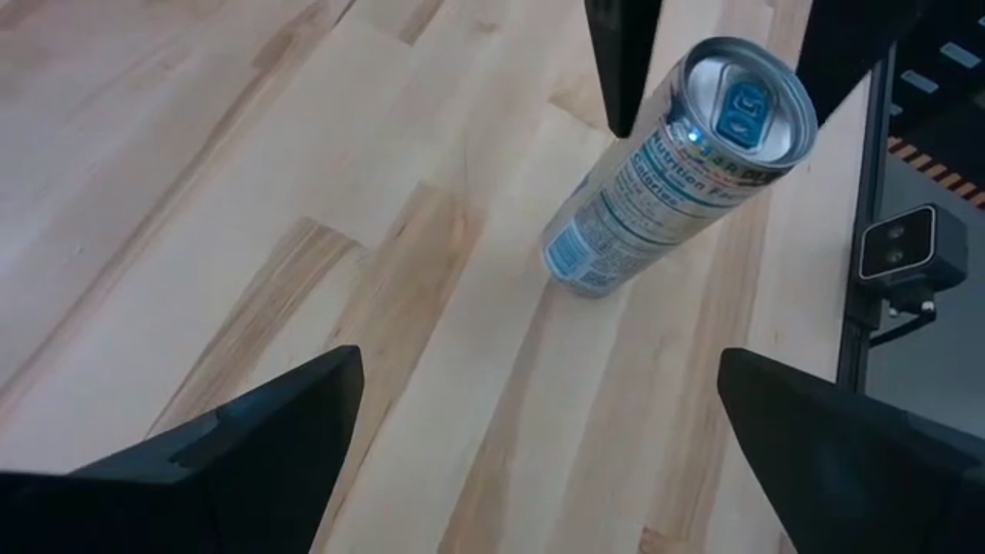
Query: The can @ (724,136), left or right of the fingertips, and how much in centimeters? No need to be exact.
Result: Right: 6 centimeters
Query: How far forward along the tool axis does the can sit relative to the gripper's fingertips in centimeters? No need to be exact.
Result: 7 centimeters
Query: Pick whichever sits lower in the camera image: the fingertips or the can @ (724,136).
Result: The fingertips
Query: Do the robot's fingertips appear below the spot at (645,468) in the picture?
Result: No
